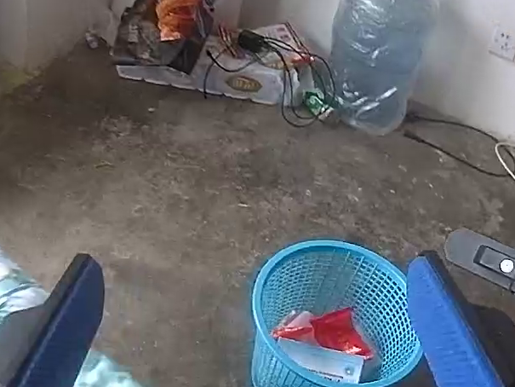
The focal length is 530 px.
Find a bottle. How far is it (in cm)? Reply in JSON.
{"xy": [384, 20], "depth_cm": 128.8}
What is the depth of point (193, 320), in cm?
86.6
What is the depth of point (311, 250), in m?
0.767
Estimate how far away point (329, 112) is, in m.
1.418
